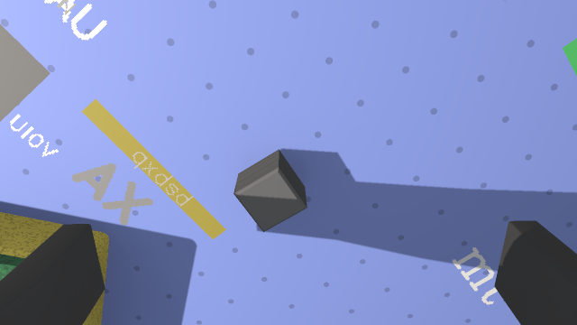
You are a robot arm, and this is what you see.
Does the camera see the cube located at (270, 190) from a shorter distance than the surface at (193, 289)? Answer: yes
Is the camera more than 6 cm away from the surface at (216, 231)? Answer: yes
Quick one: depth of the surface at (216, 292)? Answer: approximately 16.1 cm
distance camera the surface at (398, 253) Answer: approximately 15.5 cm
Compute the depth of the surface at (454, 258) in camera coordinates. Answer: approximately 15.6 cm
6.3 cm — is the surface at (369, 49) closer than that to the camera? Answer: no
